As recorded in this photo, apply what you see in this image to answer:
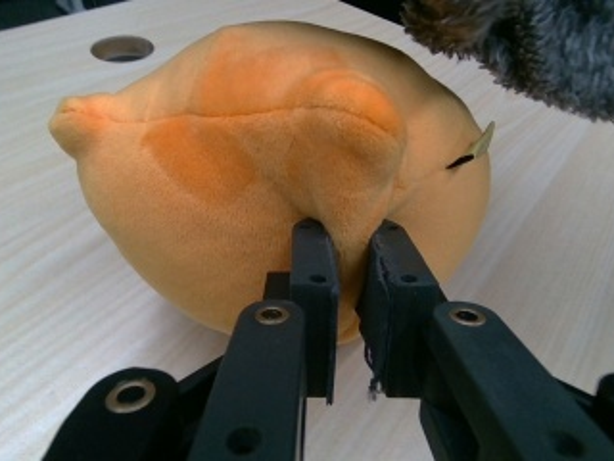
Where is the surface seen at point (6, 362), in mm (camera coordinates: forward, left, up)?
(163, 119, -52)

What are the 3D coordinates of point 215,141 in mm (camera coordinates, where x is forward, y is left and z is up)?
(96, 21, 21)

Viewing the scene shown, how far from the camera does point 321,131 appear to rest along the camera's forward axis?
0.283 feet

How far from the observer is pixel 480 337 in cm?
6.5

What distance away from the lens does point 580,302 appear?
215 mm

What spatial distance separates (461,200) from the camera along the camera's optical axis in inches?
4.65

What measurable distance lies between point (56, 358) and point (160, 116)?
0.12 metres

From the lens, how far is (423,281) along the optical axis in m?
0.08

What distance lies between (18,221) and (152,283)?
0.429 ft

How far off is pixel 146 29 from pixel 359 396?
0.36m

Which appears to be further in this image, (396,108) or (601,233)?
(601,233)

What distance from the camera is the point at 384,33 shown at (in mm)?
425

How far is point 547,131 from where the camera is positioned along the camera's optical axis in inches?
12.99

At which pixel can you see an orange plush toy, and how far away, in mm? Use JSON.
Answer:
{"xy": [267, 181], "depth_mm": 97}

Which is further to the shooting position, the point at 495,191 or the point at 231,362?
the point at 495,191

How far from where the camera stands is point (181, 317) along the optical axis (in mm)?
185

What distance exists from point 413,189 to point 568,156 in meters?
0.27

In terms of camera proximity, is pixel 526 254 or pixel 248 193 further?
pixel 526 254
